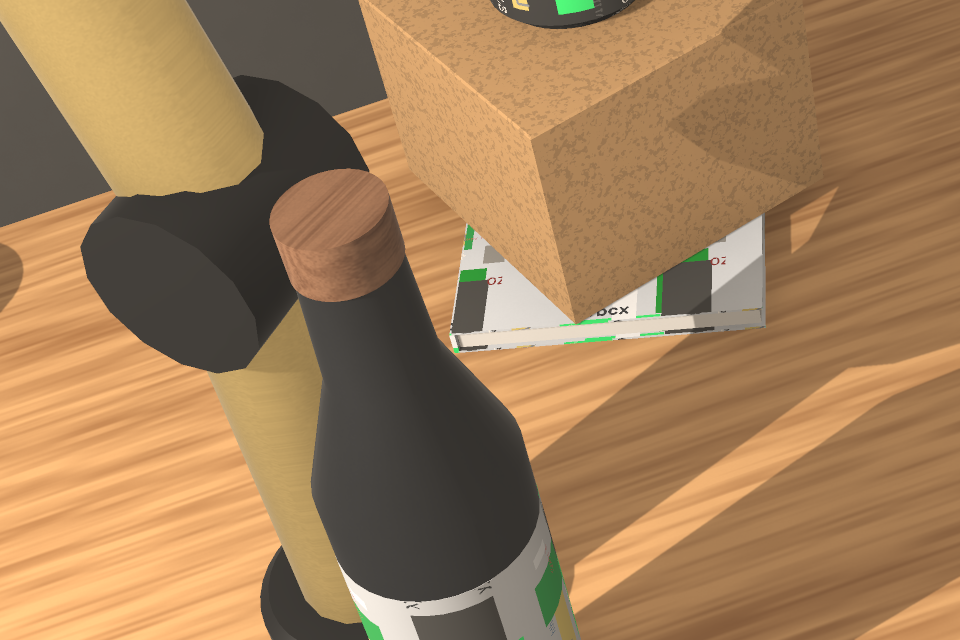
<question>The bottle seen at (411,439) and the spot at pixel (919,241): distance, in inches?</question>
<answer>Approximately 12.7 inches</answer>
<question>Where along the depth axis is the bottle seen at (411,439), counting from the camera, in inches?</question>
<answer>Approximately 20.1 inches</answer>
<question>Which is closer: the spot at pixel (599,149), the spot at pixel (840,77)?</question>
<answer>The spot at pixel (599,149)</answer>
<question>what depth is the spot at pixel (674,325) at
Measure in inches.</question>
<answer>Approximately 29.8 inches</answer>
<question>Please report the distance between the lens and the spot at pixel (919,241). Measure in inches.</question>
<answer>Approximately 30.2 inches</answer>
